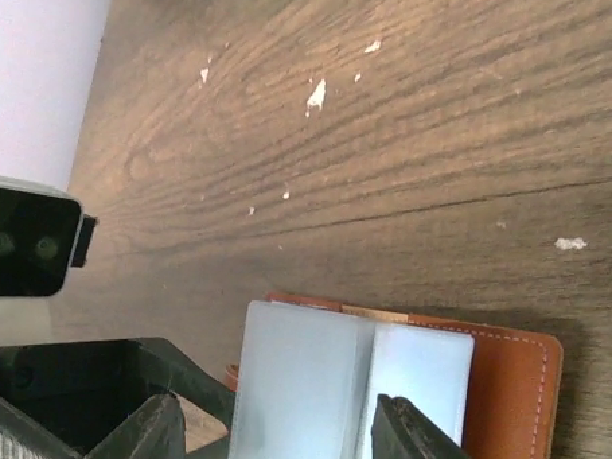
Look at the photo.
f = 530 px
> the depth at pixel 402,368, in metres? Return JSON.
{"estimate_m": 0.191}
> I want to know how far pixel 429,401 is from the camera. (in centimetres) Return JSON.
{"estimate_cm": 17.5}
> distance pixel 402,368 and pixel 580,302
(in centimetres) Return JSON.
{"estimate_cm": 6.2}
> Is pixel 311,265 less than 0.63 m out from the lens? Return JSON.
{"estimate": true}
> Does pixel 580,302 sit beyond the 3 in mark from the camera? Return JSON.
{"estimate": true}
